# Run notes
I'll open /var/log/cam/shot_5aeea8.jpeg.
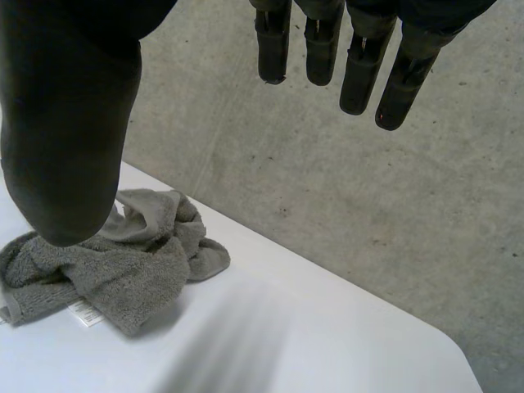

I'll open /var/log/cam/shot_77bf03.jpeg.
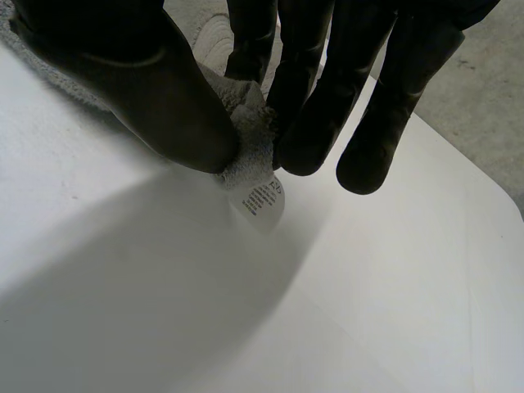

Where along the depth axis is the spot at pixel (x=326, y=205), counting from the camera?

The spot at pixel (x=326, y=205) lies at roughly 235 millimetres from the camera.

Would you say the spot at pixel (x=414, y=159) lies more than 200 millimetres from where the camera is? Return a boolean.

True

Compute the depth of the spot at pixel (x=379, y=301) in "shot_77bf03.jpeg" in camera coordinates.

Looking through the camera, the spot at pixel (x=379, y=301) in "shot_77bf03.jpeg" is about 201 millimetres away.

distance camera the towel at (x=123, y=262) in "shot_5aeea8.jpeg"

The distance between the camera and the towel at (x=123, y=262) in "shot_5aeea8.jpeg" comes out to 328 millimetres.

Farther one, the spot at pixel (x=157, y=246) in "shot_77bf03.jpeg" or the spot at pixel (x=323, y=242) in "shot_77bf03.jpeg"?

Of the spot at pixel (x=157, y=246) in "shot_77bf03.jpeg" and the spot at pixel (x=323, y=242) in "shot_77bf03.jpeg", the one with the larger depth is the spot at pixel (x=323, y=242) in "shot_77bf03.jpeg".

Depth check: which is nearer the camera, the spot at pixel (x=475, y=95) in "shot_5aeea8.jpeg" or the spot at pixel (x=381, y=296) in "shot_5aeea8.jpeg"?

From the camera's viewpoint, the closer of the spot at pixel (x=475, y=95) in "shot_5aeea8.jpeg" and the spot at pixel (x=381, y=296) in "shot_5aeea8.jpeg" is the spot at pixel (x=475, y=95) in "shot_5aeea8.jpeg".

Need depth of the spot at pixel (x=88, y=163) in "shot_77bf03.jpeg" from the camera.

Looking through the camera, the spot at pixel (x=88, y=163) in "shot_77bf03.jpeg" is about 153 millimetres away.

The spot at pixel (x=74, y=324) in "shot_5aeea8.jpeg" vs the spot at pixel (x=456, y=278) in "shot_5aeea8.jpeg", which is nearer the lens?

Of the spot at pixel (x=74, y=324) in "shot_5aeea8.jpeg" and the spot at pixel (x=456, y=278) in "shot_5aeea8.jpeg", the shallower in depth is the spot at pixel (x=74, y=324) in "shot_5aeea8.jpeg".

